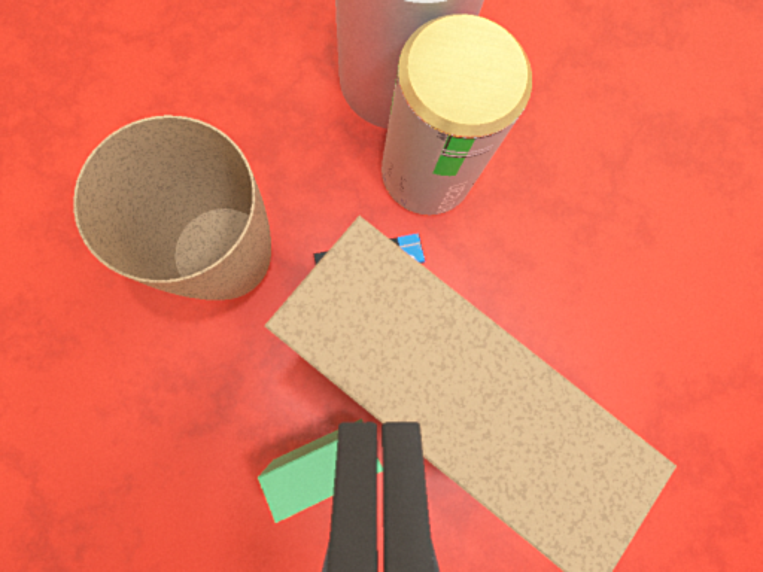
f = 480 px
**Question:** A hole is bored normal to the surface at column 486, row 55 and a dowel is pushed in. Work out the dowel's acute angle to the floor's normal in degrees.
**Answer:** 0

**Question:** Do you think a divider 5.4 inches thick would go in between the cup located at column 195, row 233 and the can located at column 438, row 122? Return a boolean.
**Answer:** False

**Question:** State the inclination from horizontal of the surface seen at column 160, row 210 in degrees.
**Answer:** 84

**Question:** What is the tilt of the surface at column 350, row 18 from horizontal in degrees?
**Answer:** 89

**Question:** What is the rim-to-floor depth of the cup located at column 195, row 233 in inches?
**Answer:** 4.1

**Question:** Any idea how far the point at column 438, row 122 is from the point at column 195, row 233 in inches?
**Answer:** 7.3

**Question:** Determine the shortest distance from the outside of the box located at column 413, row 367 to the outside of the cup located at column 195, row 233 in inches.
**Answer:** 1.8

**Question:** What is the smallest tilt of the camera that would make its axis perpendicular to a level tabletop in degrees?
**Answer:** 11

